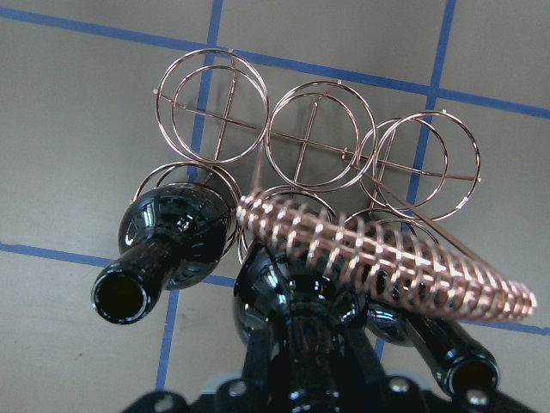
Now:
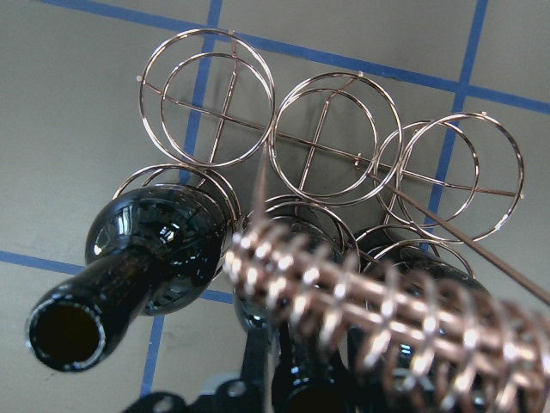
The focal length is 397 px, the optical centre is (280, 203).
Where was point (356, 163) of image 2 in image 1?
[343, 157]
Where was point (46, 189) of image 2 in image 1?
[71, 192]
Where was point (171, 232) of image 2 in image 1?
[186, 222]
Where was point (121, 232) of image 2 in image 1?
[147, 224]
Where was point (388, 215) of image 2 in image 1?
[372, 202]
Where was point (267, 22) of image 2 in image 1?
[259, 39]
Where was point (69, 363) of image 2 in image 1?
[122, 318]
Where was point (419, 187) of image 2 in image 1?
[400, 176]
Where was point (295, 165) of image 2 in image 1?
[289, 160]
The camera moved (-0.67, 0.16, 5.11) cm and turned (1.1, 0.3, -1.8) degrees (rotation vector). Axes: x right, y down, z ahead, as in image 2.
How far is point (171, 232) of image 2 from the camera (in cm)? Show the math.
Match in image 1: (186, 222)
Lens distortion: small
Corrected for the turn = (186, 222) rotated by (-1.1, -0.3, 1.8) degrees = (183, 227)
Parallax in x = 183 - 171 = 12 px
Pixels from centre = 183 - 280 = -97 px
Depth = (focal length * move right - pixels from centre * move ahead) / parallax = (397 * (-0.67) - (-97) * 5.11) / 12 = (-265.99 - (-495.67)) / 12 = 229.68 / 12 = 19.1 cm
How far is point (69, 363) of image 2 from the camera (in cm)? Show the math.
Match in image 1: (122, 318)
Lens distortion: small
Corrected for the turn = (122, 318) rotated by (-1.1, -0.3, 1.8) degrees = (115, 321)
Parallax in x = 115 - 69 = 46 px
Pixels from centre = 115 - 280 = -165 px
Depth = (focal length * move right - pixels from centre * move ahead) / parallax = (397 * (-0.67) - (-165) * 5.11) / 46 = (-265.99 - (-843.15)) / 46 = 577.16 / 46 = 12.5 cm
